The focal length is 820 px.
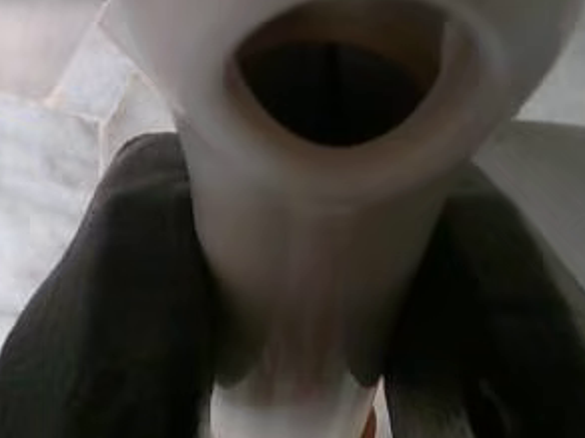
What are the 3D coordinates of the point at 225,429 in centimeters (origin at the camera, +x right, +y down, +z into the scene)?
(-0.8, 2.4, 9.7)

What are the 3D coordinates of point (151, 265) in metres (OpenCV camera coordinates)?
(-0.011, 0.004, 0.066)

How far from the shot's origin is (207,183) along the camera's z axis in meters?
0.064

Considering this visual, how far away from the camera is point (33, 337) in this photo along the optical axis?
0.063 metres

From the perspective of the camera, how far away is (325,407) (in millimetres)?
90

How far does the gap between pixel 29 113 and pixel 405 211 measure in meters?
0.605

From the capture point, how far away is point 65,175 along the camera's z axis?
64.5 centimetres

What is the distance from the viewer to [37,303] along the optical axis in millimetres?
68

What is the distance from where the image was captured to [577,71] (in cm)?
68.1

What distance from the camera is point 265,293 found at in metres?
0.072

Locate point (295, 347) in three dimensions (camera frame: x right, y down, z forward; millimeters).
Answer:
(0, 12, 78)

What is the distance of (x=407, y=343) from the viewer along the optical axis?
8.0 centimetres

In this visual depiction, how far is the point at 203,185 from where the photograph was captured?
0.213 ft
